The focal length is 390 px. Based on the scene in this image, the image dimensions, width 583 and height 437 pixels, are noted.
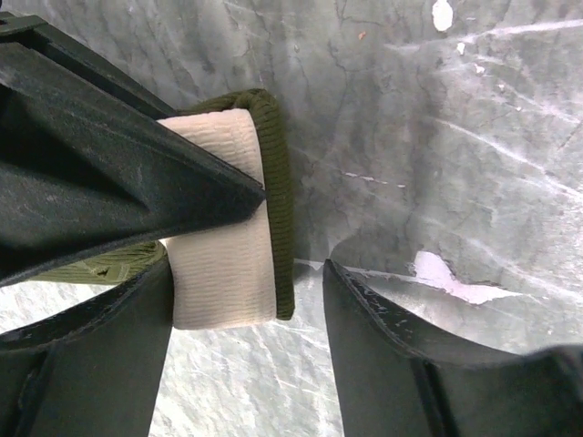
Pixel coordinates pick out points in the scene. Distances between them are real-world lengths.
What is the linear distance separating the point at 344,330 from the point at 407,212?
4.9cm

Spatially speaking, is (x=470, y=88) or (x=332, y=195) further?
(x=332, y=195)

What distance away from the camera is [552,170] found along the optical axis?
0.381 feet

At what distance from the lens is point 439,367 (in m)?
0.050

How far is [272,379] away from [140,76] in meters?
0.147

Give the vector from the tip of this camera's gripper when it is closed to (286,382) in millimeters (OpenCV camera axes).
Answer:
(13, 59, 36)

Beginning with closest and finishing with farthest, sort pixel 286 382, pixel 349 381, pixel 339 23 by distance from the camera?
pixel 349 381
pixel 339 23
pixel 286 382

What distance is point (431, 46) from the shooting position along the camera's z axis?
11.5 centimetres

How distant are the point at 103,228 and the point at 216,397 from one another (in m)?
0.134

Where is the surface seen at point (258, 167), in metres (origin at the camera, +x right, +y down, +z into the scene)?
(-0.011, -0.016, 0.125)

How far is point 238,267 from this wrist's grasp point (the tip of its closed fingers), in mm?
16

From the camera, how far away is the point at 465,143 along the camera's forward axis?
0.398 feet

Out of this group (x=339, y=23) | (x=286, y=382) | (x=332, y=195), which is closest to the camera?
(x=339, y=23)

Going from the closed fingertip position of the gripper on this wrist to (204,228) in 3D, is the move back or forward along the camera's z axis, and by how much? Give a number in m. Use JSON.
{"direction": "back", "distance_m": 0.025}

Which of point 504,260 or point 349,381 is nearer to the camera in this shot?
point 349,381

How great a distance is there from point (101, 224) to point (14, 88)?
43 mm

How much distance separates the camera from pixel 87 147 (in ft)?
0.333

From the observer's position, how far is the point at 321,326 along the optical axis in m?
0.166

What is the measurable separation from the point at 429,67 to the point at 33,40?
0.115 metres

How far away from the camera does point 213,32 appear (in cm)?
13.6

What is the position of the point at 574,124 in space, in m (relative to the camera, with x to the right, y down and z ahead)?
(0.076, -0.025, 0.110)

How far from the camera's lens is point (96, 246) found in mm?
114

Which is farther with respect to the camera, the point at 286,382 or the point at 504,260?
the point at 286,382

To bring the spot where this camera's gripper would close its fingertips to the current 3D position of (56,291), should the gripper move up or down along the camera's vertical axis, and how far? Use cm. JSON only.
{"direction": "down", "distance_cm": 2.6}

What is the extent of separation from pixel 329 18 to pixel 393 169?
5.1cm

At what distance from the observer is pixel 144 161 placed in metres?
0.107

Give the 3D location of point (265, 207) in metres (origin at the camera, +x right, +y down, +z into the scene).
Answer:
(-0.009, -0.004, 0.131)
